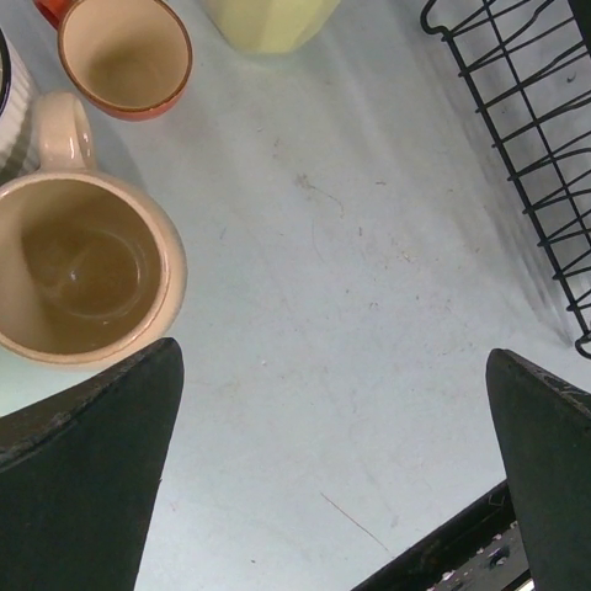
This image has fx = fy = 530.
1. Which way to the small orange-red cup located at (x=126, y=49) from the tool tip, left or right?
left
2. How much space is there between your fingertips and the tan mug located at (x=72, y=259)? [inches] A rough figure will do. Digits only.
9
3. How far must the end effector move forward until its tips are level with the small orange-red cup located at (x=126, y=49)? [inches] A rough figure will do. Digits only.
9
